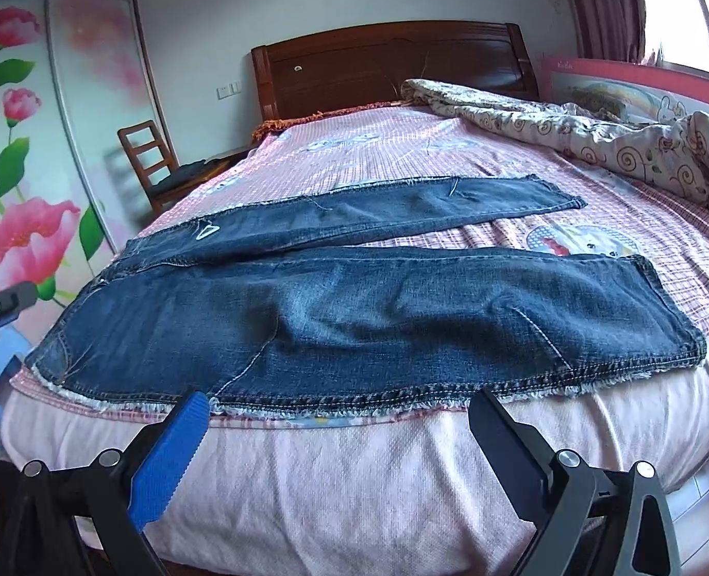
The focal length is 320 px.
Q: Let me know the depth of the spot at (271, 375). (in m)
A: approx. 0.21 metres
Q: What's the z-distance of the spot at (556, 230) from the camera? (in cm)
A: approx. 31 centimetres
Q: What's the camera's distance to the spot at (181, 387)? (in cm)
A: approx. 21 centimetres
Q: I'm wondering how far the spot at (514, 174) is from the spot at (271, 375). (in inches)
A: approx. 21 inches
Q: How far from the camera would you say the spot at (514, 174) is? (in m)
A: approx. 0.50 metres
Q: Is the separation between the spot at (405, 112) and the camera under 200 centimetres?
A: yes
